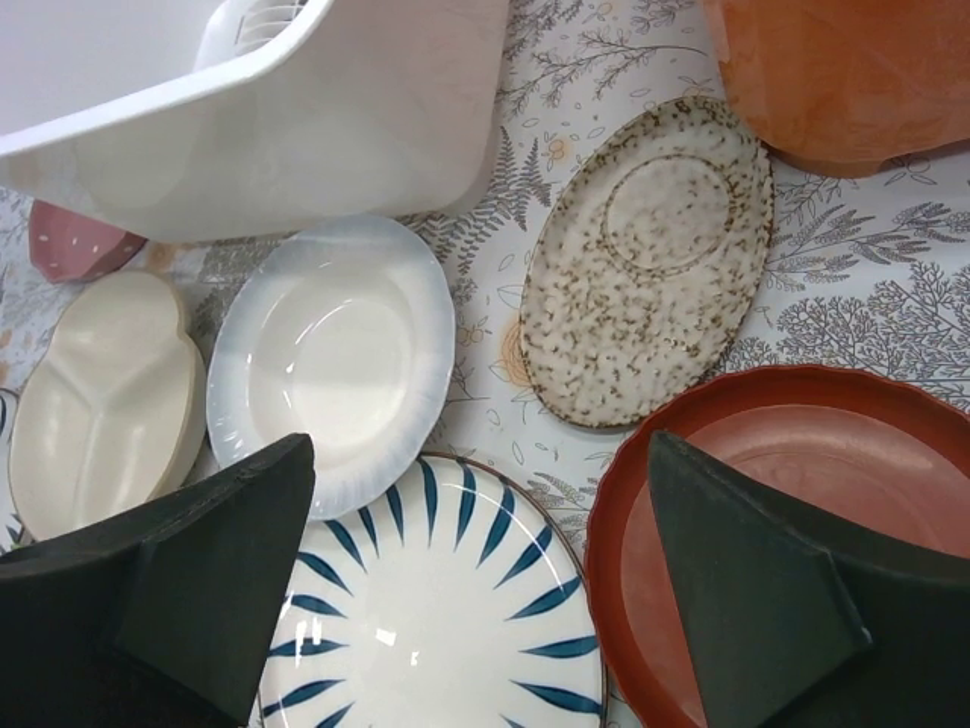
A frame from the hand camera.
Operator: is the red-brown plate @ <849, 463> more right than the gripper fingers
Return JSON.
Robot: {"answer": true}
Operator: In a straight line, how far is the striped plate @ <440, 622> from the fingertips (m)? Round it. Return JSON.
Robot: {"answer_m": 0.19}
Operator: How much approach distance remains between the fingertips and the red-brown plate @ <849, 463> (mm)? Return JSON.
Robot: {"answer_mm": 47}
